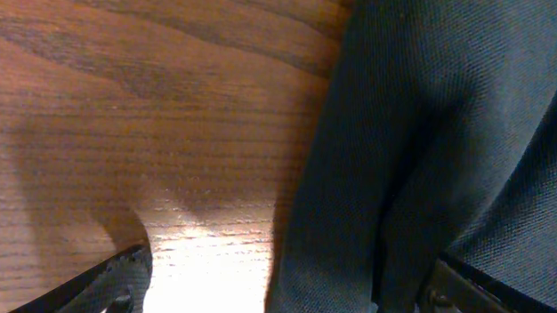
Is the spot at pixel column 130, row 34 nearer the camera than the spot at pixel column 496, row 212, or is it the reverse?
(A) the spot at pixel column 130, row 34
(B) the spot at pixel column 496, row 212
A
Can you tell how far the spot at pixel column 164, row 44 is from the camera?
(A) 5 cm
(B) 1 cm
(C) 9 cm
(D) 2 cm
C
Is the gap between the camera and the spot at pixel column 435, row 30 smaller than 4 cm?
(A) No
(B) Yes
A
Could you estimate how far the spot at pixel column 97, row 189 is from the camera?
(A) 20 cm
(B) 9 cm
B
